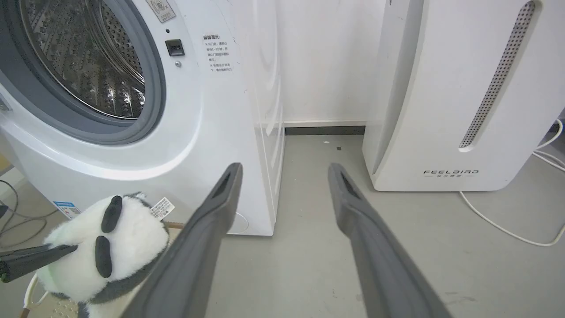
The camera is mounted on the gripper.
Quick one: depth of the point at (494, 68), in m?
~0.401 metres
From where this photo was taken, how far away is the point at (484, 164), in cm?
~56.2 centimetres
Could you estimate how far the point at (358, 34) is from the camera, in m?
~0.708 metres
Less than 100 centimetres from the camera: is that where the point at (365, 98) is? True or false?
true
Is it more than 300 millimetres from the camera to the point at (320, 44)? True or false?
true
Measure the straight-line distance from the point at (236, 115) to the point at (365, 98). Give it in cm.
~65.6 centimetres
